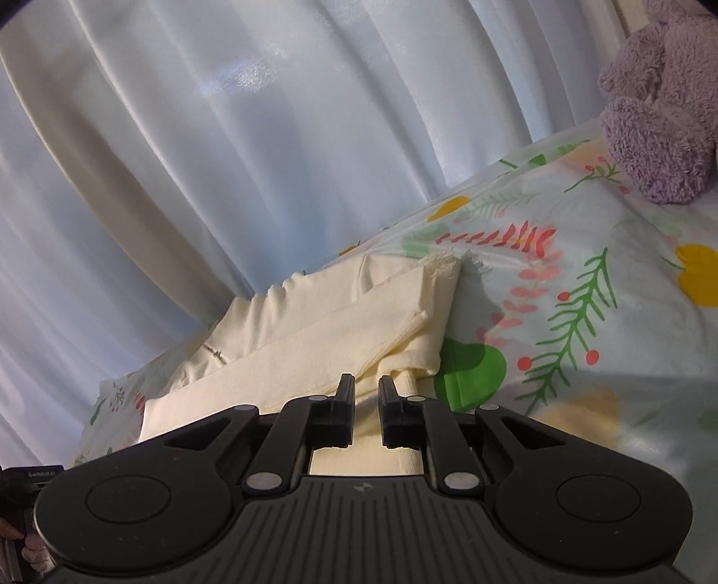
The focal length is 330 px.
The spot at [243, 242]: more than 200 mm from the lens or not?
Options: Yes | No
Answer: Yes
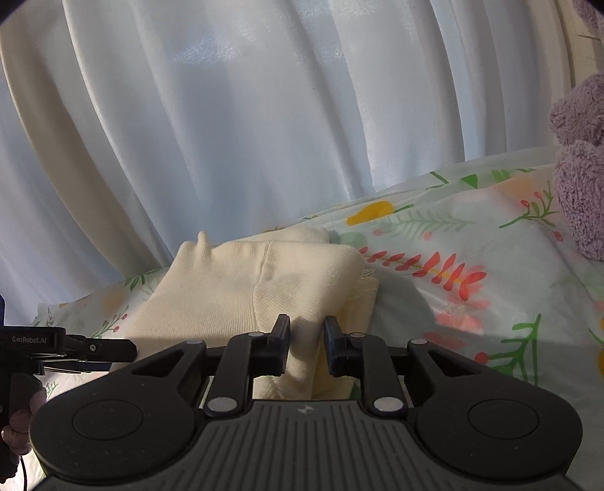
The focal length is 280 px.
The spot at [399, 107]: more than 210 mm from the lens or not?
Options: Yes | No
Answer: Yes
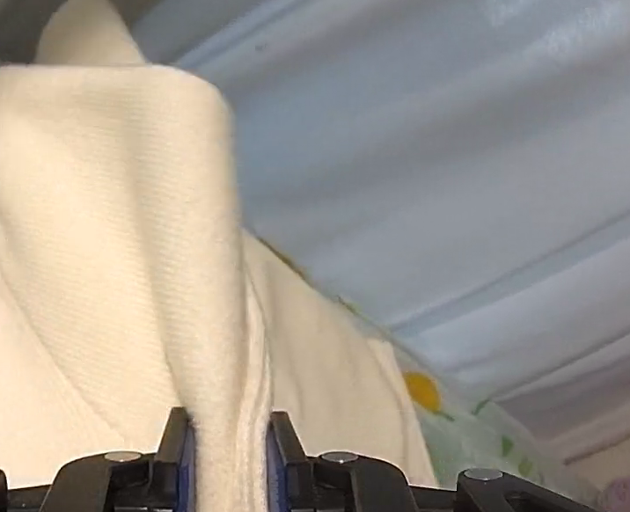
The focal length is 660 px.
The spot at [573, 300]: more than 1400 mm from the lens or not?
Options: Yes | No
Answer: No
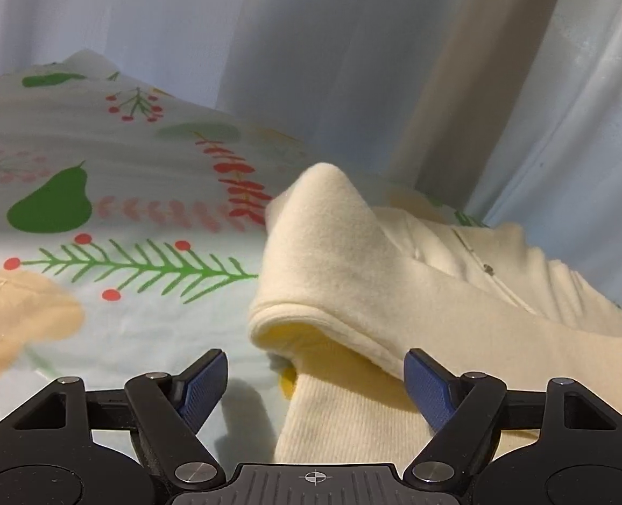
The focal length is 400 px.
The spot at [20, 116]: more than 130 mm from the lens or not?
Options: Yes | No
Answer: Yes
